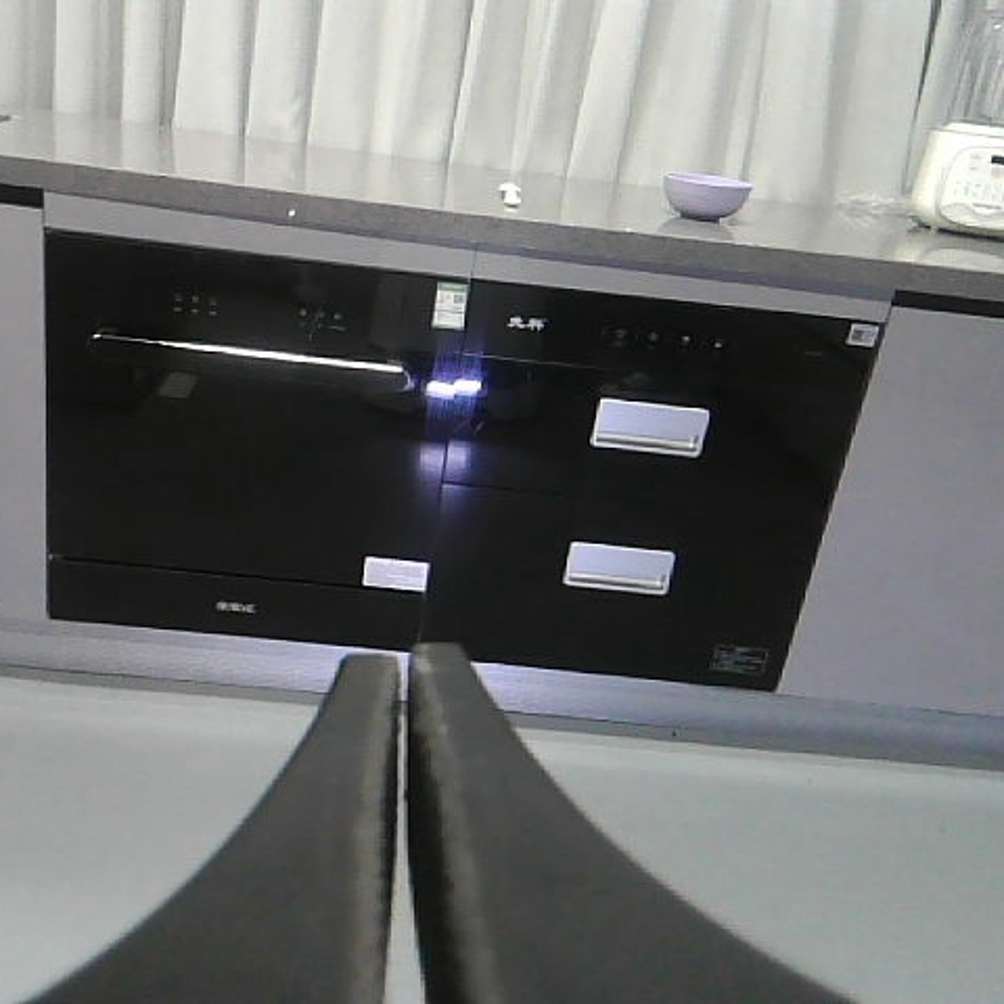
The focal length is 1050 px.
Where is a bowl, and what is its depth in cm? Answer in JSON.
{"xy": [701, 197], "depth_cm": 163.5}
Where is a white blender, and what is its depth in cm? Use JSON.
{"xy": [990, 162], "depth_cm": 171.3}
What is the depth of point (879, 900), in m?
1.42
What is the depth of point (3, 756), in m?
1.48
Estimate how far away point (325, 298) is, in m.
1.46
